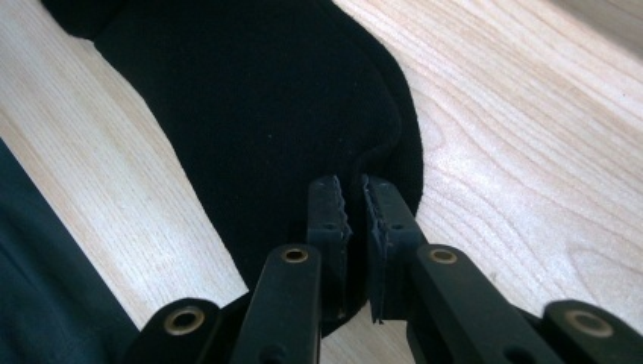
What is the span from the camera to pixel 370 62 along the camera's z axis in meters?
0.115

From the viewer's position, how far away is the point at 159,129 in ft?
0.453

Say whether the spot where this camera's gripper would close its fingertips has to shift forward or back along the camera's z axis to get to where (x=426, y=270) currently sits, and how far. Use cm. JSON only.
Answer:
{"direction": "back", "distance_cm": 5.5}

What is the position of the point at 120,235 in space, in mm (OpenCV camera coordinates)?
(-83, 23, 136)

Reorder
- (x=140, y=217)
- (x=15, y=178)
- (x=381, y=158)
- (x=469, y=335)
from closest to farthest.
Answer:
(x=469, y=335) → (x=381, y=158) → (x=140, y=217) → (x=15, y=178)

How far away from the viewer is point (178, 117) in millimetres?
131

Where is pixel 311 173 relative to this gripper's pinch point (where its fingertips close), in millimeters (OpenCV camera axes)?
(-12, -9, 0)

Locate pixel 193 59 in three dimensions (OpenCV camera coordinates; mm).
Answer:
(-51, -49, 131)

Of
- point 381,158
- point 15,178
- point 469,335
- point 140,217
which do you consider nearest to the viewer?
point 469,335

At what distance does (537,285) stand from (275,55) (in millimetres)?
121

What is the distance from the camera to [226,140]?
0.122 m

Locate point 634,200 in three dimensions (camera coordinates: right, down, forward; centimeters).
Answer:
(10.2, 0.6, 10.6)

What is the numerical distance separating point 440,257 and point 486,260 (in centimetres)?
6.0

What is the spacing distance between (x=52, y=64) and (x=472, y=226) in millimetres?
199

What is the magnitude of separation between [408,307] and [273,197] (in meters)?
0.062

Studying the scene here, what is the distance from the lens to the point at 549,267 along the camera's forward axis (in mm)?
107

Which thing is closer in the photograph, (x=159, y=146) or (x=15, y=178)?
(x=159, y=146)

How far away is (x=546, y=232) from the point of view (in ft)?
0.358

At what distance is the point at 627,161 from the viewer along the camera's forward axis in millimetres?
108

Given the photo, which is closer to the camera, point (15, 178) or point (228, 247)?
point (228, 247)

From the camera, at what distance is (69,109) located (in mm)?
150

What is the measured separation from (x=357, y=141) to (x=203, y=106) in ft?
0.203

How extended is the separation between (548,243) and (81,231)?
0.593ft

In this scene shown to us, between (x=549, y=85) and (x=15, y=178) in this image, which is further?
(x=15, y=178)

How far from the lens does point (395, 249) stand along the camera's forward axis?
0.064 meters

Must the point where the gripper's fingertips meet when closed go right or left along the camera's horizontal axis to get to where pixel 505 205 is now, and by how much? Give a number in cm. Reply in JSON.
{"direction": "right", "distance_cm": 5.5}

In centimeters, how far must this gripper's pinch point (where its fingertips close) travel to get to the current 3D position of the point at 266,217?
2.8
